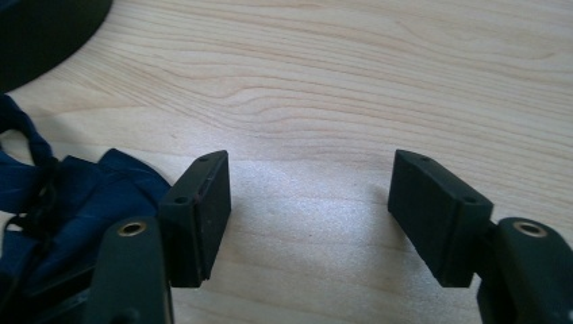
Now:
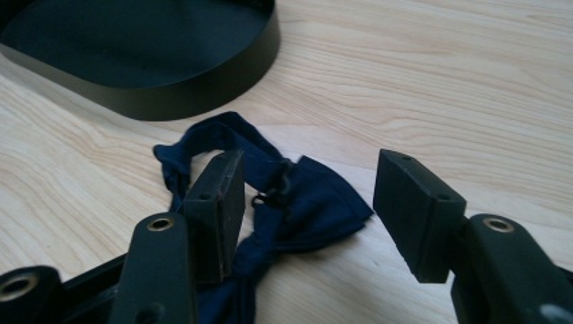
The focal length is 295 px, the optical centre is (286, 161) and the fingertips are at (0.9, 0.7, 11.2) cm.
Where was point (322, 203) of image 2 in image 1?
[120, 215]
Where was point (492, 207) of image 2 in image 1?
[354, 191]
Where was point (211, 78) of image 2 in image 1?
out of view
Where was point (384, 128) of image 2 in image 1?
[230, 103]
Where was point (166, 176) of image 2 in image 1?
out of view
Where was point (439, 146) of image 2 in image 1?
[296, 119]
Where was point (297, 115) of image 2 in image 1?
[120, 94]
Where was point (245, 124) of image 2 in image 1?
[18, 113]
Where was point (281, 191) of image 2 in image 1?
[45, 207]
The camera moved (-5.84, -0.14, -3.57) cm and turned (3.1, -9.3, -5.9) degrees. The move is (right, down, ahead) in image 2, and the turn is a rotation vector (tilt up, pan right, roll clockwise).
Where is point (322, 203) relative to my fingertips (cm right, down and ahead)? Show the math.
In image 1: (120, 215)
Lens distortion: small
With the camera's turn undone = (120, 215) rotated by (-3.1, 9.3, 5.9) degrees = (172, 213)
Parallax in x = 172 - 322 = -150 px
Pixels from centre = 172 - 286 = -114 px
Depth = (focal length × move right - pixels from centre × move ahead) / parallax = (295 × (-5.84) - (-114) × (-3.57)) / (-150) = (-1722.8 - 406.98) / (-150) = -2129.78 / (-150) = 14.2 cm
Right of the camera = (x - centre x) × depth / focal length = (322 - 286) × 14.2 / 295 = 1.7 cm
Down from the camera = (y - centre y) × depth / focal length = (203 - 161) × 14.2 / 295 = 2.0 cm
From the fingertips = (right, down, depth) - fingertips = (1.7, 2.0, 14.2) - (0.9, 0.7, 11.2) = (0.8, 1.3, 3.0) cm
Would closing now pinch that exact spot? no
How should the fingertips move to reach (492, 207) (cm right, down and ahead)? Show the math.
In image 1: (354, 191)
Lens distortion: small
With the camera's turn undone = (354, 191) rotated by (-3.1, 9.3, 5.9) degrees = (403, 219)
Parallax in x = 403 - 492 = -89 px
Pixels from centre = 403 - 286 = 117 px
Depth = (focal length × move right - pixels from centre × move ahead) / parallax = (295 × (-5.84) - 117 × (-3.57)) / (-89) = (-1722.8 - (-417.69)) / (-89) = -1305.11 / (-89) = 14.7 cm
Right of the camera = (x - centre x) × depth / focal length = (492 - 286) × 14.7 / 295 = 10.3 cm
Down from the camera = (y - centre y) × depth / focal length = (207 - 161) × 14.7 / 295 = 2.3 cm
From the fingertips = (right, down, depth) - fingertips = (10.3, 2.3, 14.7) - (0.9, 0.7, 11.2) = (9.4, 1.6, 3.5) cm
Would closing now pinch that exact spot? no
